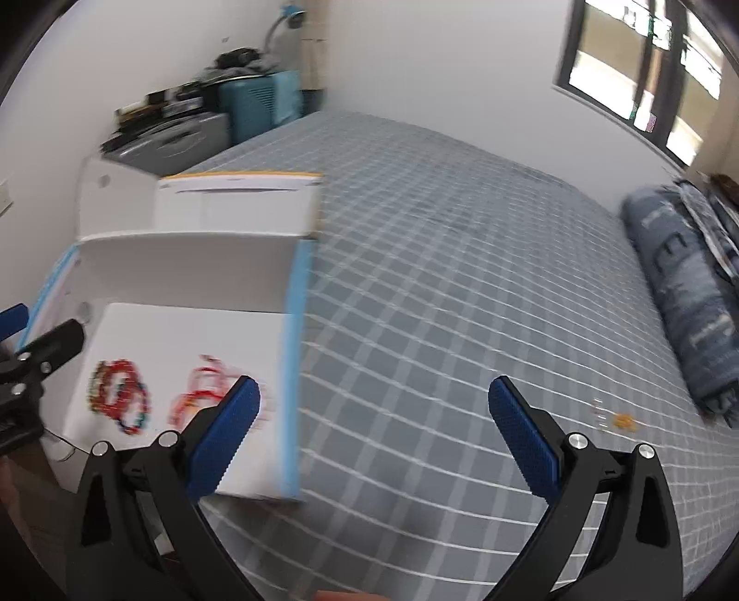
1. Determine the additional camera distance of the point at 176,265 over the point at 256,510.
Approximately 8.1 cm.
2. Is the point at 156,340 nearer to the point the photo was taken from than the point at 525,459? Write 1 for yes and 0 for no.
0
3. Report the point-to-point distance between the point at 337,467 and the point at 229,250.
Approximately 24.2 cm.
